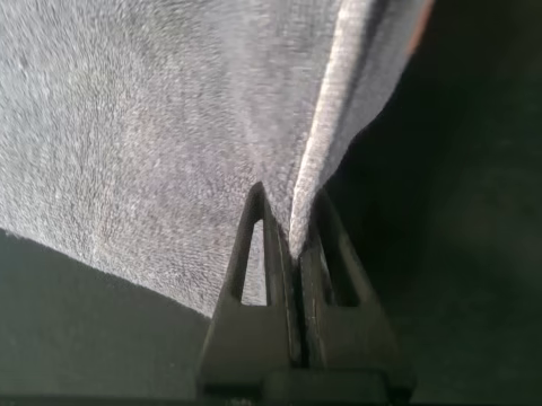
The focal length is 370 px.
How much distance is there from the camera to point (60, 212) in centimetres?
19.8

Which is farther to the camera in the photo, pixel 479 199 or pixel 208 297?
pixel 208 297

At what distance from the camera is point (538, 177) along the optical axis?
11.9 cm

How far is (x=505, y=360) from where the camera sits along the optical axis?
5.34 inches

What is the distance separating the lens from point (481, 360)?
13.9 cm

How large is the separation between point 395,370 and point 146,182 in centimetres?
13.2

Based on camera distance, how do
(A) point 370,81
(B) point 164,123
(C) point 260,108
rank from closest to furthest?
(A) point 370,81, (C) point 260,108, (B) point 164,123

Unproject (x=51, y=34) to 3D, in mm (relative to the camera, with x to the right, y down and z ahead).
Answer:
(-101, -78, 164)

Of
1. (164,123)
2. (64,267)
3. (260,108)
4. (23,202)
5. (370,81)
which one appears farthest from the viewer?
(64,267)

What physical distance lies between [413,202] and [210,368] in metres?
0.097

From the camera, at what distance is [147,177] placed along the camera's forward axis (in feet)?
0.540

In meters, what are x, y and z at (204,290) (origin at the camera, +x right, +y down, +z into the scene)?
(-0.030, 0.040, 0.166)

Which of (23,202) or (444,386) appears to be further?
(23,202)

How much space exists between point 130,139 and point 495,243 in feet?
0.493

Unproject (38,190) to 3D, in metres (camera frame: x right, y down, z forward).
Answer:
(-0.131, -0.007, 0.201)

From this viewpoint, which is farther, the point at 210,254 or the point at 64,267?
the point at 64,267

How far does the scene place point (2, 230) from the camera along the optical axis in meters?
0.250

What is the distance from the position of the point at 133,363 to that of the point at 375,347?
20.3 cm

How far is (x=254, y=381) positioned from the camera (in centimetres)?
6.7

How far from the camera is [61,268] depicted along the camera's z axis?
0.235 metres

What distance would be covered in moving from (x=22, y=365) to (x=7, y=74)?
0.237 meters

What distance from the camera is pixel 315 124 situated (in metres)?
0.121

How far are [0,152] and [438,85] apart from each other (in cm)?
22.9
